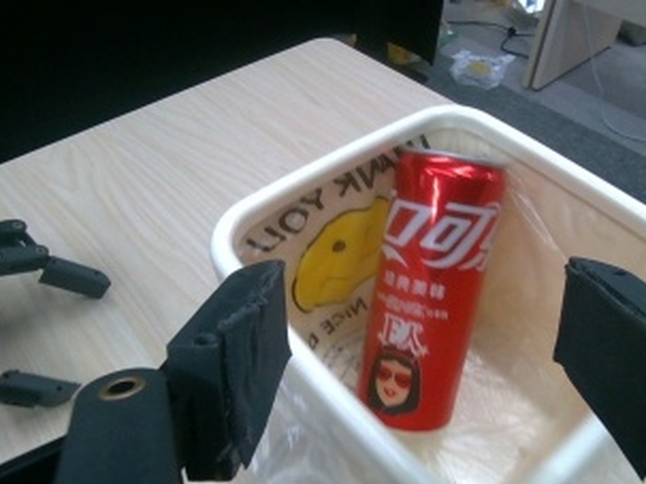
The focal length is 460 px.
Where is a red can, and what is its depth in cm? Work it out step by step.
Position in the image: (431, 284)
Opposite edges: (403, 430), (454, 155)
Apparent span = √((454 − 403)² + (430 − 155)²) = 280 px
Real span ≈ 14.2 cm
Depth = focal length × real span ÷ apparent span = 460 × 14.2 ÷ 280 = 23.3 cm
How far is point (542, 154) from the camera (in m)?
0.224
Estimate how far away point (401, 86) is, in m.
0.529
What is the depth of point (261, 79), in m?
0.531
